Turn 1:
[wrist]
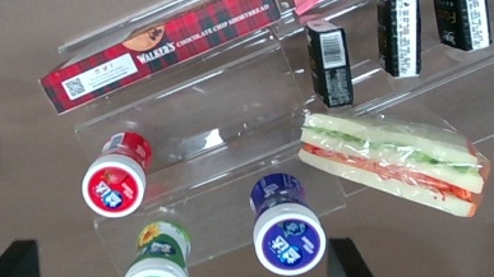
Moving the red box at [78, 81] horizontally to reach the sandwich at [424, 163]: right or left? right
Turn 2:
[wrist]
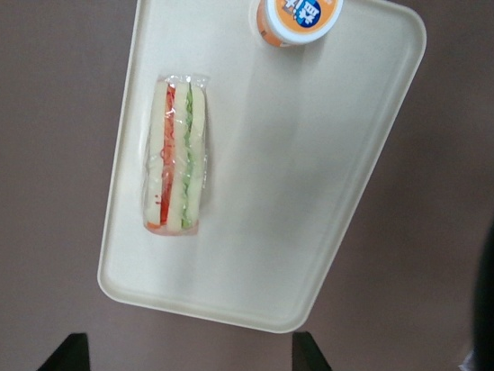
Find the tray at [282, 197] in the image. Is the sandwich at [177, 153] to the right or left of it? left
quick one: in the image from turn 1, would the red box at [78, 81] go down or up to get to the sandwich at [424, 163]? down
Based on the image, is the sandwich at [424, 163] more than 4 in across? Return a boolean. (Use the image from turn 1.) False
